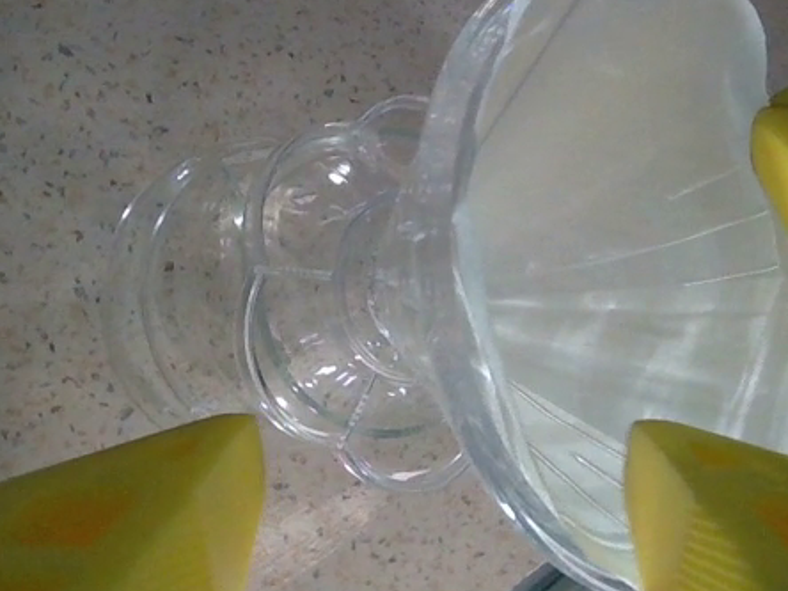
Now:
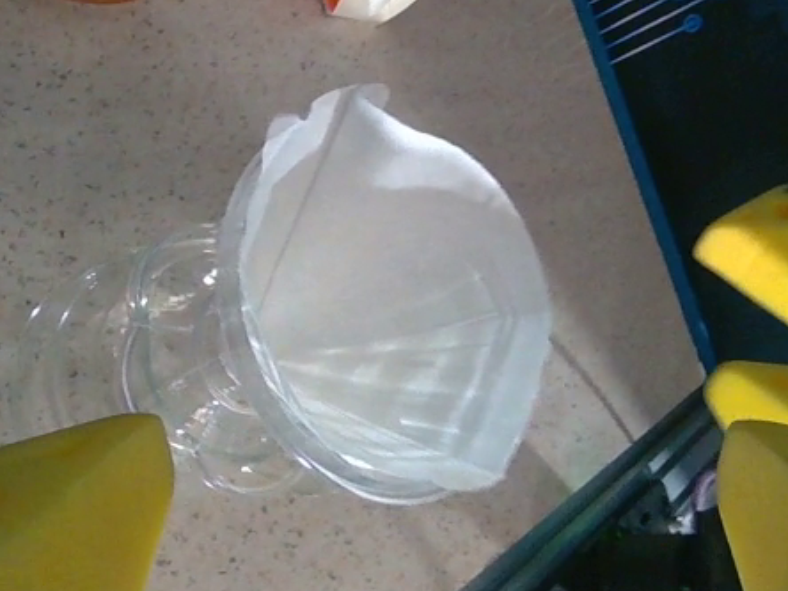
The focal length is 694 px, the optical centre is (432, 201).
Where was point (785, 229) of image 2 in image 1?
out of view
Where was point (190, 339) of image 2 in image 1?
[305, 230]
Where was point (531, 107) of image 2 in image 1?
out of view
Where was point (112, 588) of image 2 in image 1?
on the gripper
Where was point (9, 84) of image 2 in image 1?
out of view
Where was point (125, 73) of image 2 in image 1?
out of view
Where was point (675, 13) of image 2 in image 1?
out of view
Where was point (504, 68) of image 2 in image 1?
out of view
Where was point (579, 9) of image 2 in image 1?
out of view
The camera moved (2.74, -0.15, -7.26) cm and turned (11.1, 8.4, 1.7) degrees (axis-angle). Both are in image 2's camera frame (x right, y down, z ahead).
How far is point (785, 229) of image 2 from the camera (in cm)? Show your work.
Same point in image 1: out of view, so can't triangulate
Depth ≈ 23.1 cm
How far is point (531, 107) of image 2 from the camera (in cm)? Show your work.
Same point in image 1: out of view, so can't triangulate
Depth ≈ 60.8 cm
